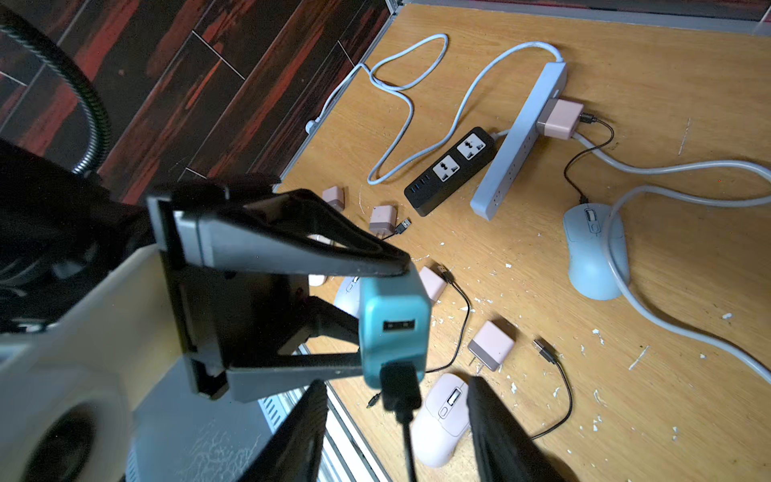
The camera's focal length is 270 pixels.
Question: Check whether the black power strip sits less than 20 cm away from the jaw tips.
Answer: no

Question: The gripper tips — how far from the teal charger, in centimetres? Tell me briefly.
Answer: Looks like 2.3 cm.

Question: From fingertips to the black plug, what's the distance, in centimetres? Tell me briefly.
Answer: The gap is 0.3 cm.

